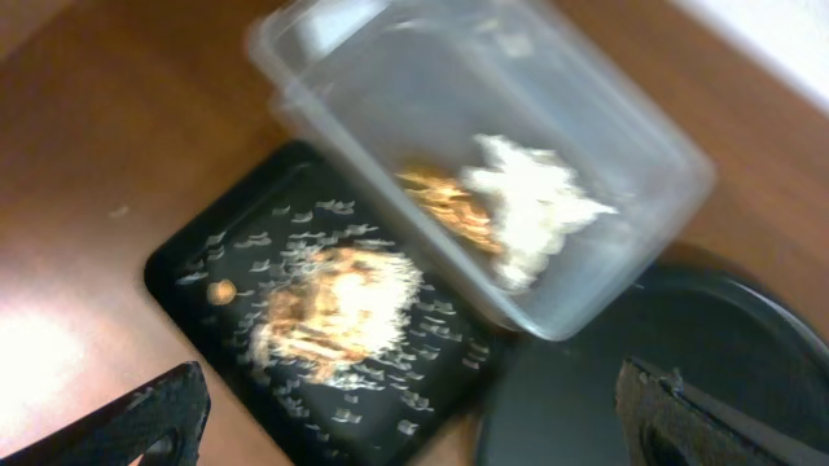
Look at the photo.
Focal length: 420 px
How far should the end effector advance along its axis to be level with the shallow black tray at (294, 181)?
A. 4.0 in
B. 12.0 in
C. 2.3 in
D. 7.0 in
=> B
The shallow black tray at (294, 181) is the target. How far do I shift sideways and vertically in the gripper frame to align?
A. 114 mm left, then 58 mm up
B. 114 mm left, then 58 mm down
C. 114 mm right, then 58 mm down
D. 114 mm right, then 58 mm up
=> B
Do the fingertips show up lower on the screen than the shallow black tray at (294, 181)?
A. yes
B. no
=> A
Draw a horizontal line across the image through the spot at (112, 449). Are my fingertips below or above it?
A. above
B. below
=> A
